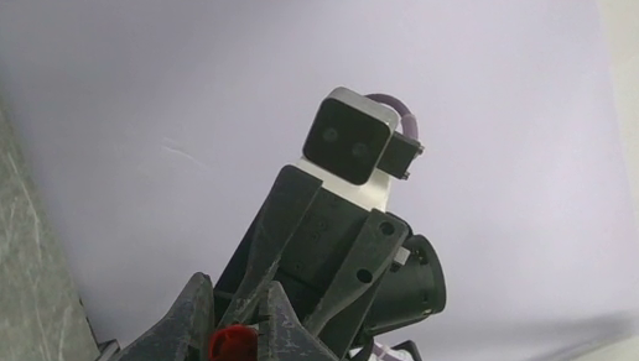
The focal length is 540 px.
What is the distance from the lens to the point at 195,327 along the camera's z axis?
0.098m

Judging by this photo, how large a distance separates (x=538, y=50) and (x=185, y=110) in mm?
528

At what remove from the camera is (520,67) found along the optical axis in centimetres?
83.6

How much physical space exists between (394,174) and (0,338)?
462 millimetres

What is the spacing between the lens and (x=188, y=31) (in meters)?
0.784

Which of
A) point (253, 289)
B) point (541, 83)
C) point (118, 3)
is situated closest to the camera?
point (253, 289)

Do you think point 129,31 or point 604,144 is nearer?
point 129,31

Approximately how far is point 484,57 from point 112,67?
1.802 feet

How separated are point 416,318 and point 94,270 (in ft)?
1.957

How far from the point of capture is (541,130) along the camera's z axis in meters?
0.846

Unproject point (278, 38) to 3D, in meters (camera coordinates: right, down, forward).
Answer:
(-0.063, -0.206, 0.797)

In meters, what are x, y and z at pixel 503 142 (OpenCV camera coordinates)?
(0.273, -0.055, 0.842)

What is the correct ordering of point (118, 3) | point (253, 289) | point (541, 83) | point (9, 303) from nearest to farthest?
point (253, 289), point (9, 303), point (118, 3), point (541, 83)

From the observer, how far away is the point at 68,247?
2.562ft

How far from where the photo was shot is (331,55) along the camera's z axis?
0.806m

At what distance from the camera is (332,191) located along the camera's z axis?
0.293m

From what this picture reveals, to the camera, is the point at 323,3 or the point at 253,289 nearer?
the point at 253,289

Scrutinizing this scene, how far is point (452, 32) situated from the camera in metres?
0.822

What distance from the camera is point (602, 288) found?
873 mm

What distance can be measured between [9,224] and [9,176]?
2.98 inches

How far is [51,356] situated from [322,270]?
0.499 m

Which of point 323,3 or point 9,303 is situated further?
point 323,3

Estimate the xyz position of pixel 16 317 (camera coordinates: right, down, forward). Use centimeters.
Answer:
(-34.2, 15.4, 56.0)
